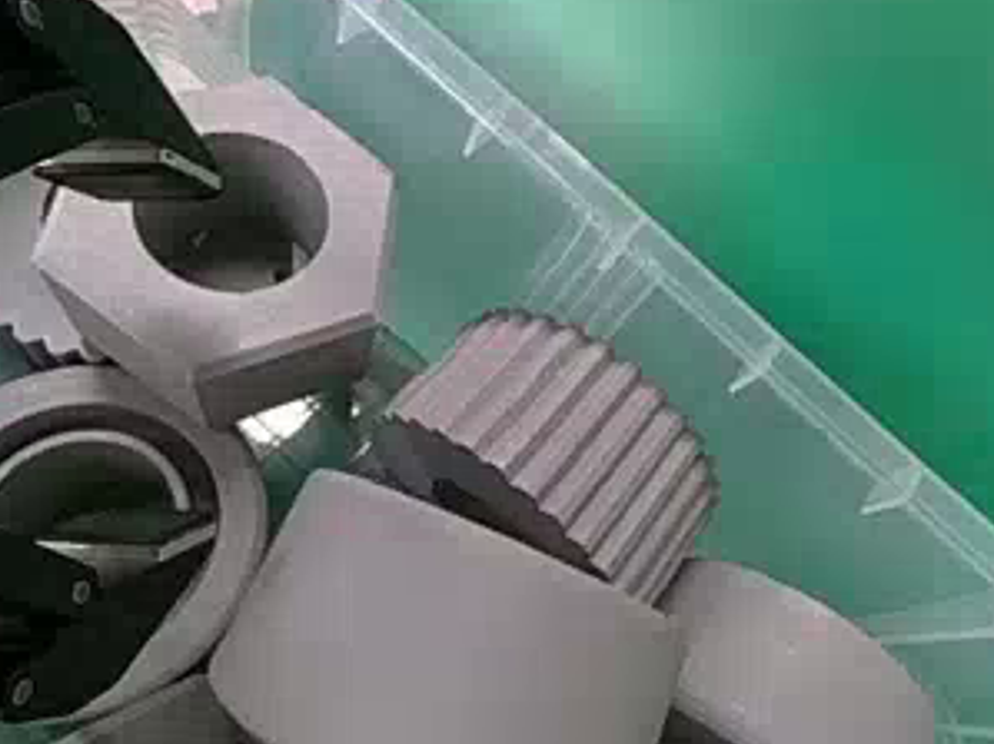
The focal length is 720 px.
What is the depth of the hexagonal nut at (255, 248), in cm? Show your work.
True span ≈ 8.7 cm
Opposite edges: (118, 357), (371, 157)
Apparent span = sqrt((371 - 118)^2 + (357 - 157)^2) = 323 px
Distance = focal length * true span / apparent span = 720 * 8.7 / 323 = 19.4 cm
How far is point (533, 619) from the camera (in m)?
0.130
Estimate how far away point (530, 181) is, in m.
0.189
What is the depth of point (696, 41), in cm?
43.0
